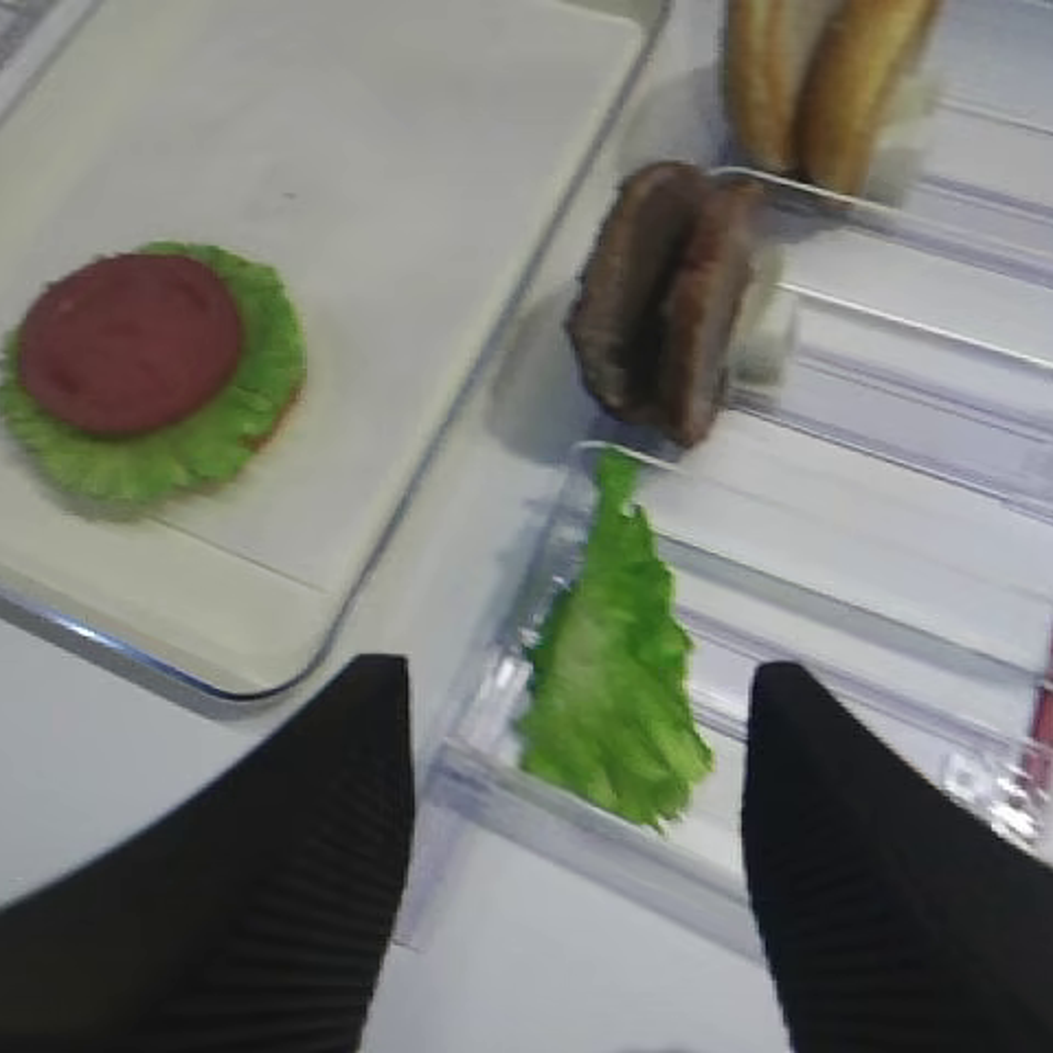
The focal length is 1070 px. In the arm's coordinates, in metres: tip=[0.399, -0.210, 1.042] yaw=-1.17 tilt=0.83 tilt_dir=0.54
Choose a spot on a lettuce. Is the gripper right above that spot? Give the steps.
Lettuce: at (610, 657)
Where the gripper would land: (694, 895)
Offset right in the picture ≈ -0.018 m
Offset up in the picture ≈ 0.057 m
Picture right, in the arm's axes = (cos(yaw), sin(yaw)) = (cos(-1.17), sin(-1.17)) = (0.390, -0.921)
Picture up, in the arm's axes = (-sin(yaw), cos(yaw)) = (0.921, 0.390)
Move = offset right · picture right + offset up · picture up = -0.018 · (0.390, -0.921) + 0.057 · (0.921, 0.390) = (0.045, 0.039) m
New position = tip + move = (0.399, -0.210) + (0.045, 0.039) = (0.444, -0.171) m
Length of the move = √(0.045² + 0.039²) = 0.060 m
Lined up (within 0.02 m)? 0.060 ≥ 0.02, so no
